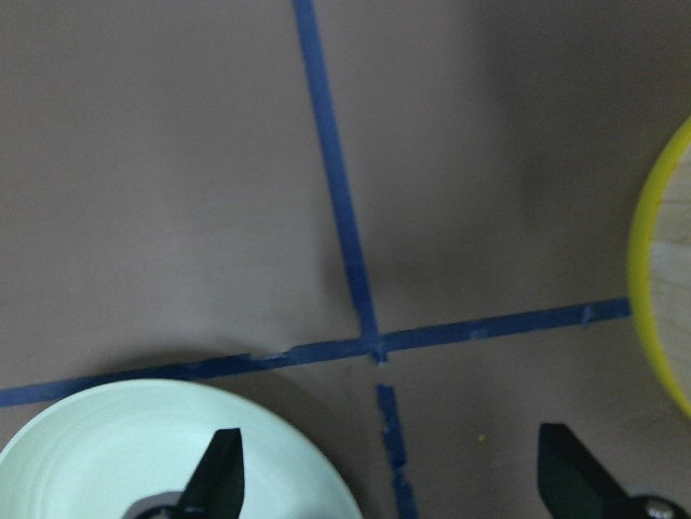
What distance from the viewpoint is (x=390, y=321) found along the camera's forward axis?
9.86 inches

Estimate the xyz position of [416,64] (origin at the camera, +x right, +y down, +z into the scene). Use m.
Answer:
(0.032, -0.092, 0.235)

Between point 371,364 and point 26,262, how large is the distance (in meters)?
0.185

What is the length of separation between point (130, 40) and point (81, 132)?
0.167ft

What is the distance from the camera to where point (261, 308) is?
0.831 ft

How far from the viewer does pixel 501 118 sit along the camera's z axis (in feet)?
0.774

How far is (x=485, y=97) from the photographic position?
0.235 metres

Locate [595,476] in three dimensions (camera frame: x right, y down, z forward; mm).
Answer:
(58, 50, 117)

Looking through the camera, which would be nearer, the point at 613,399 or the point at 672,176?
the point at 672,176

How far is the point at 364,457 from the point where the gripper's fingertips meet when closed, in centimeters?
10.9

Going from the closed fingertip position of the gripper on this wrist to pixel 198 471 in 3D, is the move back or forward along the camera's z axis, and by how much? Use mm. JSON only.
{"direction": "back", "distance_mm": 38}

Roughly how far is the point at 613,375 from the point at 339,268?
14.6cm

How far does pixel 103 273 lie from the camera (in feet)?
0.839

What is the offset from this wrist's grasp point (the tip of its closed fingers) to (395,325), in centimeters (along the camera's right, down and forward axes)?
(1.1, -2.5, 9.0)

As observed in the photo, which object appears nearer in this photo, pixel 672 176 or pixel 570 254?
pixel 672 176

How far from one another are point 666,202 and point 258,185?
0.604ft

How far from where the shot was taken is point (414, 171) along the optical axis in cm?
24.1

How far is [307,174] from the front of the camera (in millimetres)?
244

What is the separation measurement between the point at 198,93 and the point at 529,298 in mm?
190

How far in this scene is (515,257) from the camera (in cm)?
24.3

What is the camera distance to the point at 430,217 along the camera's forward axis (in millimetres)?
243

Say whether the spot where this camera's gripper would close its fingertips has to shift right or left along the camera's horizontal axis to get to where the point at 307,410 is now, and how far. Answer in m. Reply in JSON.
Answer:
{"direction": "left", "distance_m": 0.034}

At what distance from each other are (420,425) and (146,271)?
160mm

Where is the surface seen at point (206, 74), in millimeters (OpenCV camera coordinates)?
(-68, -90, 241)
